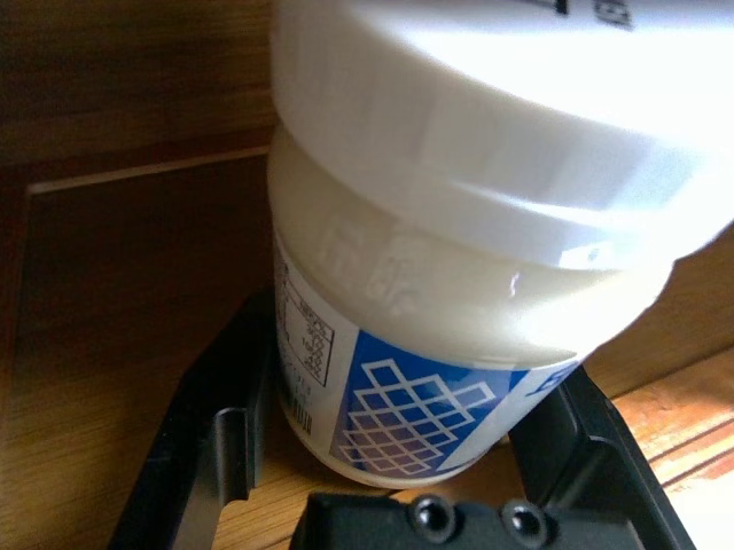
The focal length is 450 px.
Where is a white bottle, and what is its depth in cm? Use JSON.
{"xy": [496, 174], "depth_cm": 4.4}
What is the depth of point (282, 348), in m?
0.076
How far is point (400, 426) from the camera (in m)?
0.070
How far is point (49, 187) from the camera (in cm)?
15.3
